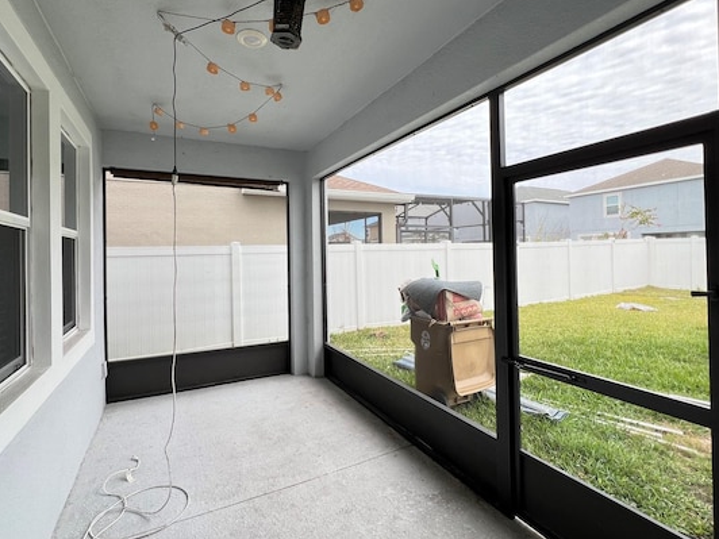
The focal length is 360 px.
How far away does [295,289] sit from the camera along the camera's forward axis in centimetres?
405

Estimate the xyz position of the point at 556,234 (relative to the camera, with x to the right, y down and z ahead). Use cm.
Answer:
(93, -17, 176)

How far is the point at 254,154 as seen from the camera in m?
3.75

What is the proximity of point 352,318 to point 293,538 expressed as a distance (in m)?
2.25

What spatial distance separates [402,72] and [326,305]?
248cm

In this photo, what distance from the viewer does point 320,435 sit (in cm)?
272

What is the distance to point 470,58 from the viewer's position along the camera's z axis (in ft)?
6.05

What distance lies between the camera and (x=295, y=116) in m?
2.97

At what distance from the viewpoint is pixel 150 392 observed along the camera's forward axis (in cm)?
348

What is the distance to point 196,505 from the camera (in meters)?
1.97

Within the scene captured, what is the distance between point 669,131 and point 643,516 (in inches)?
56.0

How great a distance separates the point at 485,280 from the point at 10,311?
92.5 inches

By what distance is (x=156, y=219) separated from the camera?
3546 millimetres

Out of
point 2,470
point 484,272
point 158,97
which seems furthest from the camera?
point 158,97

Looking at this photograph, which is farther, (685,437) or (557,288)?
(557,288)

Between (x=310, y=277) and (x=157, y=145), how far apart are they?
6.53 feet

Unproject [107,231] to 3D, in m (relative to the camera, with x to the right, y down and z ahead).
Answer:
(-2.36, -0.36, 3.30)

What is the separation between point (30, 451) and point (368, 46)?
2501 millimetres

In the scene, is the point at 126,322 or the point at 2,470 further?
the point at 126,322

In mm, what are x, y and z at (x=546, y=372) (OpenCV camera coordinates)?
(859, 466, 1746)

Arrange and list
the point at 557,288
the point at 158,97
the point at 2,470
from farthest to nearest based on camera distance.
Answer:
the point at 158,97 → the point at 557,288 → the point at 2,470

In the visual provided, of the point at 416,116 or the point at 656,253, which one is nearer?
the point at 656,253

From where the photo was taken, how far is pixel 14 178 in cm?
153
